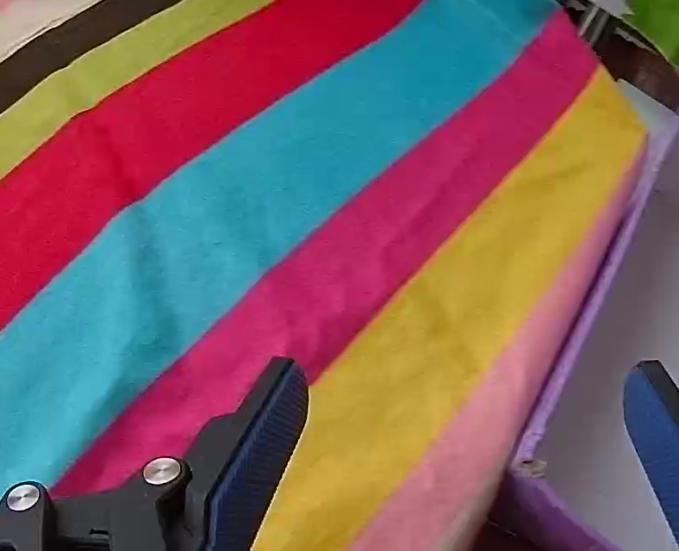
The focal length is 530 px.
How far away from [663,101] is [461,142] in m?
0.341

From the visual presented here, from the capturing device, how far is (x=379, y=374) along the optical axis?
18.9cm

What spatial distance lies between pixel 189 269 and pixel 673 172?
35.5cm

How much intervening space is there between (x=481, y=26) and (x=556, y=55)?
47 mm

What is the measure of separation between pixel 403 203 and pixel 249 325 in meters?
0.083

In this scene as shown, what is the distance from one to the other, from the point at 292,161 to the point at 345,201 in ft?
0.101

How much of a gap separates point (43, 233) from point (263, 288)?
103 mm

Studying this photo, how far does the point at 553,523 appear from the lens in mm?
167

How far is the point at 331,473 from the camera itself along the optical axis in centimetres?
17.2

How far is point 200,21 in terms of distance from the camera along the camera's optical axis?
269mm

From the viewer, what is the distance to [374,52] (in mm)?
265

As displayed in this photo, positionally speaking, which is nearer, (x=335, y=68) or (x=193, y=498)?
(x=193, y=498)

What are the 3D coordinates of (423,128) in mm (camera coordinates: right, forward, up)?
(39, 243, 70)

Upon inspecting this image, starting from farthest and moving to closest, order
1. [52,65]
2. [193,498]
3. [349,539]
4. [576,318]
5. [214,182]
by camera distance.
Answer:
[52,65], [214,182], [576,318], [349,539], [193,498]

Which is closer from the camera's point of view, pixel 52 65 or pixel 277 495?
pixel 277 495

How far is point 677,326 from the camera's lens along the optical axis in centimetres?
31.5

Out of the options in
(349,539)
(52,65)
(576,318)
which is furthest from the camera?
(52,65)

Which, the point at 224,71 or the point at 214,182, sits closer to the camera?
the point at 214,182

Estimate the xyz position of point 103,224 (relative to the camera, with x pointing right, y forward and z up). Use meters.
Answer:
(-0.101, 0.209, 0.019)

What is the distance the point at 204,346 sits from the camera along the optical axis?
18.9 cm

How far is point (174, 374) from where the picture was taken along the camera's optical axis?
184 mm

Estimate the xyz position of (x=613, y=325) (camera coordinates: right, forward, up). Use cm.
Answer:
(17.6, 31.3, -3.6)

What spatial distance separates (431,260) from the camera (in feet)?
0.692
